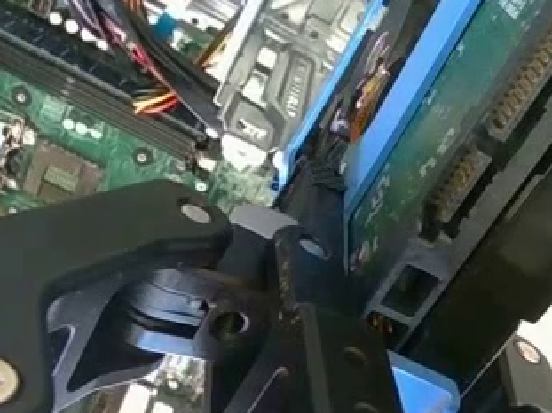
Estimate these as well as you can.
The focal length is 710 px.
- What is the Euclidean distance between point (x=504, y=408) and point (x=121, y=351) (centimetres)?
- about 5.7 cm
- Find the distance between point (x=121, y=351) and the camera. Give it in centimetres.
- about 10.3 cm
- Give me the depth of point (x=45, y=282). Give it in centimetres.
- about 8.2 cm
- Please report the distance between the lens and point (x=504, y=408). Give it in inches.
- about 4.0 in
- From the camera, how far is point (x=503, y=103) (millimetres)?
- about 99 mm
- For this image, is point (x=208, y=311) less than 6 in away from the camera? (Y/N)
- Y
